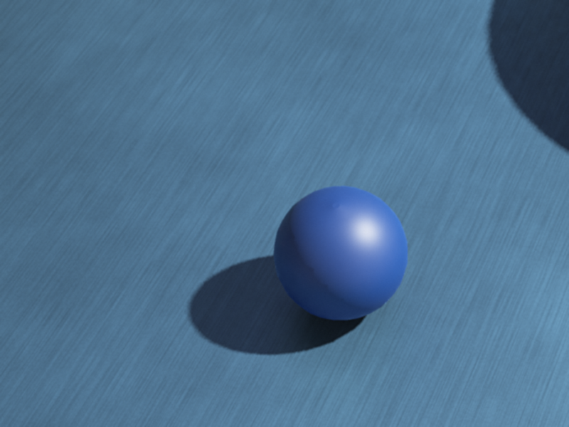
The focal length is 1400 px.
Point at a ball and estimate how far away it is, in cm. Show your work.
Position in the image: (341, 252)
Opposite edges: (273, 252), (407, 252)
Size in the image = 407 - 273 = 134 px
Actual size ~ 3.9 cm
Depth = focal length * actual size / size in the image = 1400 * 3.9 / 134 = 40.7 cm
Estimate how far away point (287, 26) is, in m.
0.529
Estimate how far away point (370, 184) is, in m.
0.465
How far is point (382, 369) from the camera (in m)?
0.410
